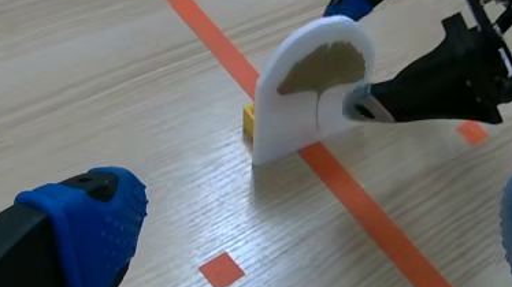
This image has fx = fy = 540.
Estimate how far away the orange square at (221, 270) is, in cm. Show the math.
True size ≈ 2.0 cm
Opposite edges: (208, 281), (235, 261)
Apparent size = sqrt((235 - 208)^2 + (281 - 261)^2) = 34 px
Distance = focal length * true size / apparent size = 540 * 2.0 / 34 = 31.8 cm
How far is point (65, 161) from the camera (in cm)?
36.3
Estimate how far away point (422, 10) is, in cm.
49.6
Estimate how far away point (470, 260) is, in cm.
34.0
